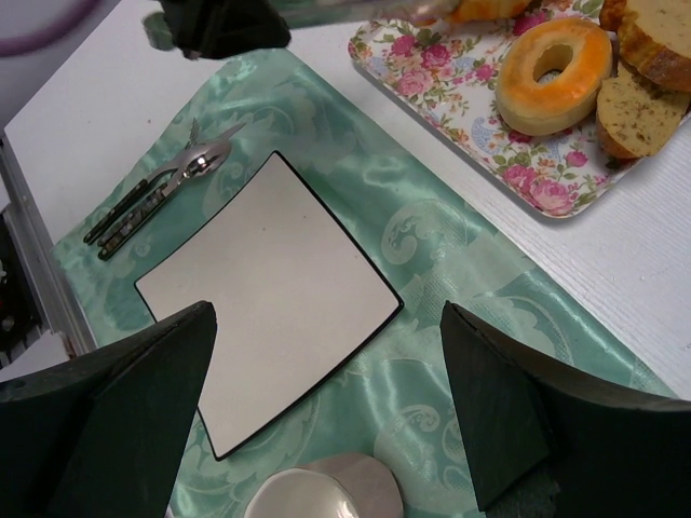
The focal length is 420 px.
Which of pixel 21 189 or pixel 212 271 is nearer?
pixel 212 271

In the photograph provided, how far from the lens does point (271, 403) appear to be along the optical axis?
0.370 m

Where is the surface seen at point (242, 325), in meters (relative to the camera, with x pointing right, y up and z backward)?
(-0.099, -0.057, -0.403)

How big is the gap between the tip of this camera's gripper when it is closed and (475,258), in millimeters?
228

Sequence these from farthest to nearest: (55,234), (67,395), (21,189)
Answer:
(21,189) > (55,234) > (67,395)

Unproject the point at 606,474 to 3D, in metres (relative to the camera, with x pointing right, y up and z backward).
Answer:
(0.039, -0.032, -0.063)

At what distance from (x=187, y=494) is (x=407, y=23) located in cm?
51.4

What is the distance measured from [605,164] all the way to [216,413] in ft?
1.287

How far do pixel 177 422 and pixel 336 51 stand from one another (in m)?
0.452

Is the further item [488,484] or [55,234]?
[55,234]

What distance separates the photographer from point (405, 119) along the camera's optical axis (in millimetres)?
412

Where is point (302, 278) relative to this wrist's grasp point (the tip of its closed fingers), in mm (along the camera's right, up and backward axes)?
(-33, 4, -244)

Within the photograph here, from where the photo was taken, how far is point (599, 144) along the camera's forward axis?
338 mm

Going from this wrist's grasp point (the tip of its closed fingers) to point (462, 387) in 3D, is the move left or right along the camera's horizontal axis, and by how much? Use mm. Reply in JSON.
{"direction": "right", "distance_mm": 42}

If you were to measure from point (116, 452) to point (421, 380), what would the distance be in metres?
0.285

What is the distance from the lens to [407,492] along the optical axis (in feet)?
1.051

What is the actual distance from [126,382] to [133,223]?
18.44 inches

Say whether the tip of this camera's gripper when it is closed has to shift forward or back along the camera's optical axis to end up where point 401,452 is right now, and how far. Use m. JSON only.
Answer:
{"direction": "forward", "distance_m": 0.180}

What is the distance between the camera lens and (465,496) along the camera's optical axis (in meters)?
0.306

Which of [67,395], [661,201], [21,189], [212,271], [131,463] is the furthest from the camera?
[21,189]

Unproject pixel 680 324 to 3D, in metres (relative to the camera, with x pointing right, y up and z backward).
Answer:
(0.233, -0.041, -0.291)

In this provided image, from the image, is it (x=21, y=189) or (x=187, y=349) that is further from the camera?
(x=21, y=189)

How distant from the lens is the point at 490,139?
37.4 centimetres

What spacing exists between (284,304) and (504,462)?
0.311 metres

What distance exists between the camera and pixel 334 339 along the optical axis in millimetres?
365

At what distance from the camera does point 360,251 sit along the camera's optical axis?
37.8 cm

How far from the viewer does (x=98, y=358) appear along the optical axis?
89 mm
